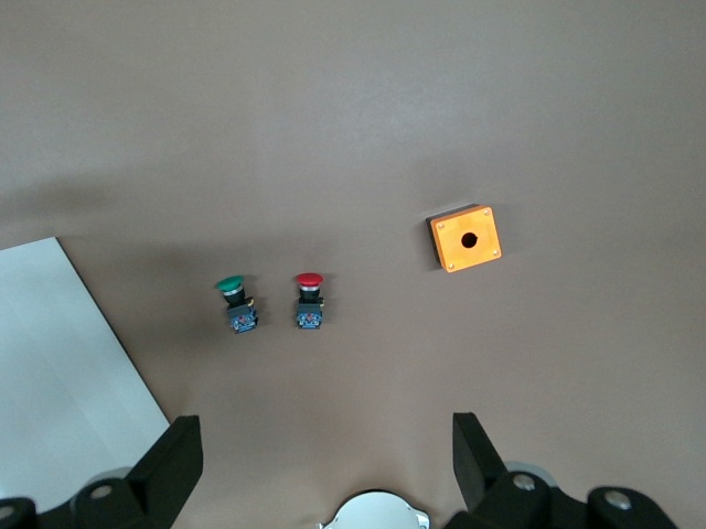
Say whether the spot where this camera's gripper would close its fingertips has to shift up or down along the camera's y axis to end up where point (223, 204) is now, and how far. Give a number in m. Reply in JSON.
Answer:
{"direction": "up", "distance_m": 0.147}

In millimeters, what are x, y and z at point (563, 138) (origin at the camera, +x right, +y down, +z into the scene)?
(296, -183, 604)

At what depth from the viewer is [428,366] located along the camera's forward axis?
0.677 m

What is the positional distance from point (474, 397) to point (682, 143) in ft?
1.602

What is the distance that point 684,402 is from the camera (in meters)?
0.717

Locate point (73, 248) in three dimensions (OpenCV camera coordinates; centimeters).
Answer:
(-40.3, -2.5, 60.5)

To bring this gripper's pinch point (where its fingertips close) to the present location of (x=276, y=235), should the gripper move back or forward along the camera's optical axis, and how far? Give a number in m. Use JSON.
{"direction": "forward", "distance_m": 0.453}

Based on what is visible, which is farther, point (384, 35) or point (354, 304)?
point (354, 304)

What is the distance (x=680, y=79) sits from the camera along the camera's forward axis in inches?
23.35

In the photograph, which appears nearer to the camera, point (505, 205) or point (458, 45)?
point (458, 45)

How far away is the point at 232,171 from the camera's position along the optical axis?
1.944ft

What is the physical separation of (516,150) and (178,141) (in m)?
0.472

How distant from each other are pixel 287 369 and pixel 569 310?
0.452 m

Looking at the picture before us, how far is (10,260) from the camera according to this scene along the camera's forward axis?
50.5cm

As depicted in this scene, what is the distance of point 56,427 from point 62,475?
5.2 centimetres

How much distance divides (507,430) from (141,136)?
722 mm

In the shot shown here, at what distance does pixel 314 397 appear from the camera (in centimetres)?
68.0

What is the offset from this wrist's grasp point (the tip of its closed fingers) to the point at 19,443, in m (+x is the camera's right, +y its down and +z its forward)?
(-0.323, 0.116, 0.256)

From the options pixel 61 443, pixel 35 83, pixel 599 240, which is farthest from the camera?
pixel 599 240

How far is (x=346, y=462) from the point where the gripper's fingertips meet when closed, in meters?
0.609

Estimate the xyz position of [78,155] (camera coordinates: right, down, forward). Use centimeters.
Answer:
(-37.7, -15.1, 57.7)

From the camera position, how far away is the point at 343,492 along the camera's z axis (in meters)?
0.724

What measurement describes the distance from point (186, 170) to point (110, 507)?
556 millimetres

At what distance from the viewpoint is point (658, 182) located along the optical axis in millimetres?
625

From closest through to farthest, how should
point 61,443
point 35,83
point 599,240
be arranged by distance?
1. point 61,443
2. point 35,83
3. point 599,240

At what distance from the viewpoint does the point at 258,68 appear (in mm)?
563

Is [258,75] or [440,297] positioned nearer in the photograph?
[258,75]
